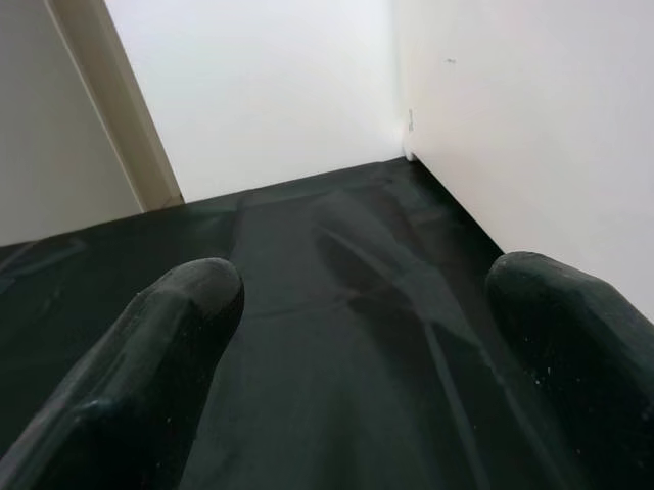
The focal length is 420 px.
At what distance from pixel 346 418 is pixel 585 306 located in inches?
8.60

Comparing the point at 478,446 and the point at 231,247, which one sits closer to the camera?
the point at 478,446

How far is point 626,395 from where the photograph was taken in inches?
2.37

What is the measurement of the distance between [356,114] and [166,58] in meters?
0.278

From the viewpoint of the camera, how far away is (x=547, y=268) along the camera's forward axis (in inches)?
3.27

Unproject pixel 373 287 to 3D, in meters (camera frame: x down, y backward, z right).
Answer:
(0.039, -0.379, 0.038)

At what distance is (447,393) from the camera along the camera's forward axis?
262mm

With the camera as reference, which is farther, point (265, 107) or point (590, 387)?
point (265, 107)

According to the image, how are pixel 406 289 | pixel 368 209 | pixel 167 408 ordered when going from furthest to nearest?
pixel 368 209 → pixel 406 289 → pixel 167 408

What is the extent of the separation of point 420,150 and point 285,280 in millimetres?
272

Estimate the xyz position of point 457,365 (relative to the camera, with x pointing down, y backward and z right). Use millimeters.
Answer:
(82, -280, 85)

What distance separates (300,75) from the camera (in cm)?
57.0

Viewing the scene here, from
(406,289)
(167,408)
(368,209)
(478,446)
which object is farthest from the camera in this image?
(368,209)

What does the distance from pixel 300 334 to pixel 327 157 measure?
13.70 inches

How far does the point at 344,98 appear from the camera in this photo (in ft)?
1.903

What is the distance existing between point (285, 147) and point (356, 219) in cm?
18.4

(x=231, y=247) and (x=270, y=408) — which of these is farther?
(x=231, y=247)

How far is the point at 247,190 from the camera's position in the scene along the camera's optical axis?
0.649m

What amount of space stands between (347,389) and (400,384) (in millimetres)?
35

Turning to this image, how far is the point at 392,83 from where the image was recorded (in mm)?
574

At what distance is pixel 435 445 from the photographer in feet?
0.764

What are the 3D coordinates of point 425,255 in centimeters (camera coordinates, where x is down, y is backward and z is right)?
(1.2, -41.0, 9.2)

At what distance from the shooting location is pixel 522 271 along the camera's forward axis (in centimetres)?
8.6
